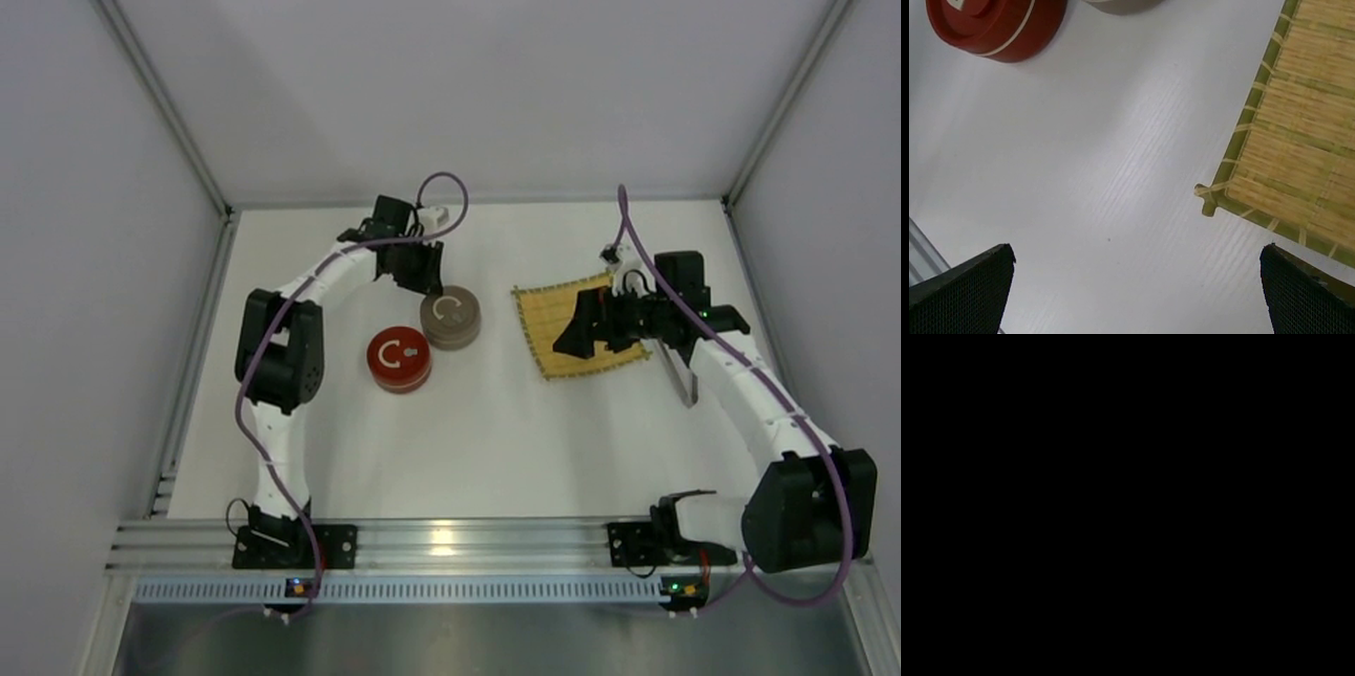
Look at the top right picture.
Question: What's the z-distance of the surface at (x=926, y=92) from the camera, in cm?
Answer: 48.5 centimeters

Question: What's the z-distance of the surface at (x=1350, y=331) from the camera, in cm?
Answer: 8.4 centimeters

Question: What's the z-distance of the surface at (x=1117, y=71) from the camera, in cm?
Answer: 34.8 centimeters

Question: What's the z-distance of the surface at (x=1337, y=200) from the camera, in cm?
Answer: 24.9 centimeters

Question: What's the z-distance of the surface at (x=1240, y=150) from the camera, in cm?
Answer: 27.4 centimeters

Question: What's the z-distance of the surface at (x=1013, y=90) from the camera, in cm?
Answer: 41.1 centimeters

